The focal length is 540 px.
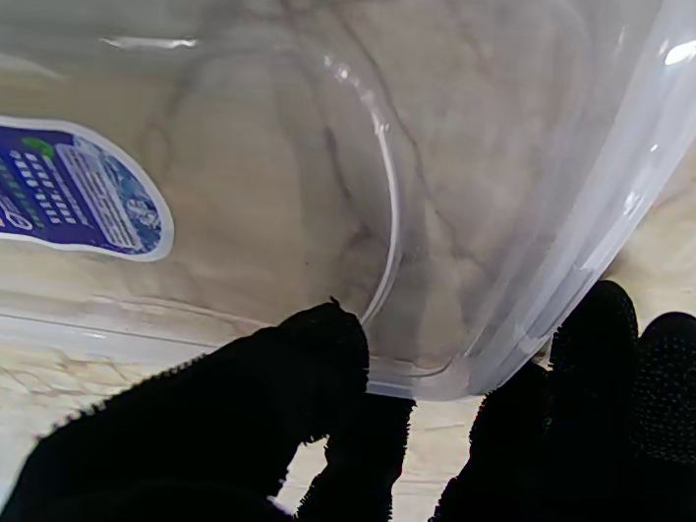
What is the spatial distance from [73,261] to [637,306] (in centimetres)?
14.1

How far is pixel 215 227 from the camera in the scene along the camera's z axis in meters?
0.12

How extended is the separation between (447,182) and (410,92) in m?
0.02

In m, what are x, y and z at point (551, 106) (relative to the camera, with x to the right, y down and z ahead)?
(0.032, -0.024, 0.083)

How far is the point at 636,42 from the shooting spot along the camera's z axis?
7.2cm

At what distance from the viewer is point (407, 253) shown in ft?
0.39

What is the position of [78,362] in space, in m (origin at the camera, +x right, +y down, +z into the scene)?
(-0.098, 0.038, 0.209)

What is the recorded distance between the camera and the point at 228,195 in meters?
0.11

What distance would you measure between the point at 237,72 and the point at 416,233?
4.6 centimetres

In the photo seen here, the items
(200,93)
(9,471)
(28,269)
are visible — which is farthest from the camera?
(9,471)

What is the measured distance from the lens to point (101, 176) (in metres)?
0.12

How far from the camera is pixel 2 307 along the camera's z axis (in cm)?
18.0

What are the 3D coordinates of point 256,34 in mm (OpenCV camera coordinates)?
(-13, -33, 84)

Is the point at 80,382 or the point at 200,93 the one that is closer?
the point at 200,93

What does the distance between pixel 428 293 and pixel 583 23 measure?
6.8cm

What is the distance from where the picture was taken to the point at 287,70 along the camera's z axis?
87 millimetres

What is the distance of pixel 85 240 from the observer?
138 mm

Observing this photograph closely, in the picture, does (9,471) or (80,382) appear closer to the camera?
(80,382)

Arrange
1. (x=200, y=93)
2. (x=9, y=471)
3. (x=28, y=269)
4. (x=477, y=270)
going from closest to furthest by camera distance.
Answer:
(x=200, y=93), (x=477, y=270), (x=28, y=269), (x=9, y=471)

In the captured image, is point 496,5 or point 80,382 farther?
point 80,382

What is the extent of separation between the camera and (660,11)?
0.225ft

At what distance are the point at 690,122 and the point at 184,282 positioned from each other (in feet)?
0.39

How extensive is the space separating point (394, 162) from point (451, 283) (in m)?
0.04
